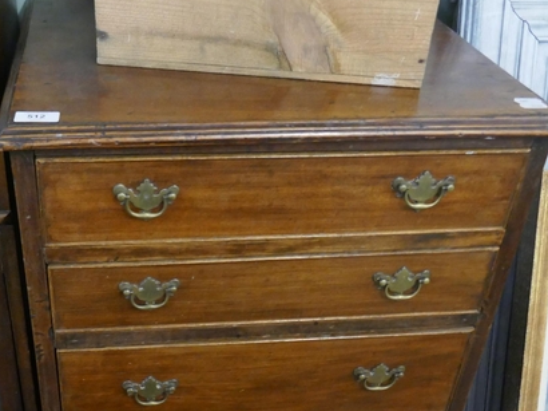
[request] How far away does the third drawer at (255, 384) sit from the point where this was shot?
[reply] around 4.7 ft
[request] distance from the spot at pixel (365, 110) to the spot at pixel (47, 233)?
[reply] around 1.2 ft
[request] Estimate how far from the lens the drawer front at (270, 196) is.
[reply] around 4.2 ft
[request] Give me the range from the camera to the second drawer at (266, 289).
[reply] around 4.4 ft
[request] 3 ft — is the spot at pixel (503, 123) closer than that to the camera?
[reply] no
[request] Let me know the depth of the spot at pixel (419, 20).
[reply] around 4.3 ft
